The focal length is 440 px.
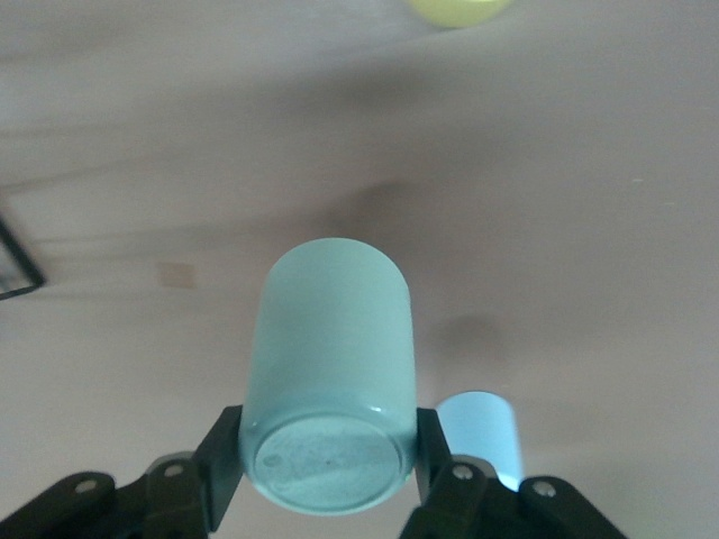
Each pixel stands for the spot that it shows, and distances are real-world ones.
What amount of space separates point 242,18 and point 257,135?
2.77 inches

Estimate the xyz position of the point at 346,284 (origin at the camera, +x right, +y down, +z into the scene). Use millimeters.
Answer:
(-6, 5, 168)

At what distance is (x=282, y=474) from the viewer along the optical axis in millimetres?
135

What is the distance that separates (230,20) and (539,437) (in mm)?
445

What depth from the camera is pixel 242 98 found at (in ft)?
0.94

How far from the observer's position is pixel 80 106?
29.3cm

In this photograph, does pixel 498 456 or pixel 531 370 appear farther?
pixel 531 370

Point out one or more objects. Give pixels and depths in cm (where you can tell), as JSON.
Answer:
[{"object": "light blue cup", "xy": [482, 432], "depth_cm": 37.0}, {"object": "yellow cup", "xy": [454, 10]}]

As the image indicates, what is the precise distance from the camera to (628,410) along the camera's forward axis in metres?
0.41

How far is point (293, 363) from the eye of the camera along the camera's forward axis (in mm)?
137

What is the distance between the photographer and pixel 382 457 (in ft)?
0.43

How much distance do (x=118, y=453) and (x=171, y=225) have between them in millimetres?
295

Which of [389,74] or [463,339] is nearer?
[389,74]

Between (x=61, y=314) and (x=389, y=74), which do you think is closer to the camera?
(x=389, y=74)

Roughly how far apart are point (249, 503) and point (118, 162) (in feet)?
1.32

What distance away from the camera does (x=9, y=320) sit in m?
0.39

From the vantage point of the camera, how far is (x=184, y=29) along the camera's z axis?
26.8 centimetres

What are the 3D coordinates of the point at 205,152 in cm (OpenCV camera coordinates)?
(-11.1, -8.4, 30.5)
